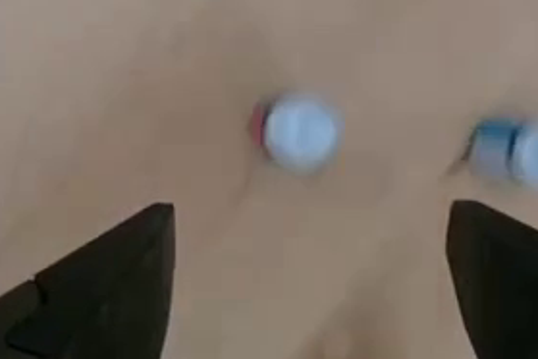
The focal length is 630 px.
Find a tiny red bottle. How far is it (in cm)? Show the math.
Pixel: (297, 136)
Endpoints: (255, 132), (340, 132)
Span in pixels = 340 - 255 = 85 px
Actual span ≈ 2.3 cm
Depth = focal length × actual span / span in pixels = 630 × 2.3 / 85 = 17.0 cm
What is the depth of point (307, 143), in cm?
16.5
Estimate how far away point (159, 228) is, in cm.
9.4
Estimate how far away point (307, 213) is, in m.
0.199
